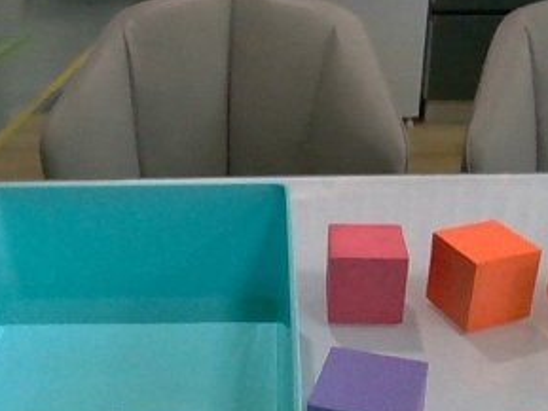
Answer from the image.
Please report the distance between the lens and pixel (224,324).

57.6 centimetres

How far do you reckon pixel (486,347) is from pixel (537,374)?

4.4 centimetres

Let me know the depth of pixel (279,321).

57.9 centimetres

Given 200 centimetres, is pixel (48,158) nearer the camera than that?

yes

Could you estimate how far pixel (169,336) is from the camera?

56.3 centimetres

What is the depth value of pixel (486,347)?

55.2 centimetres

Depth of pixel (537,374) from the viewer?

52.0 centimetres

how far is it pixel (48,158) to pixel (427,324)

59.7 centimetres

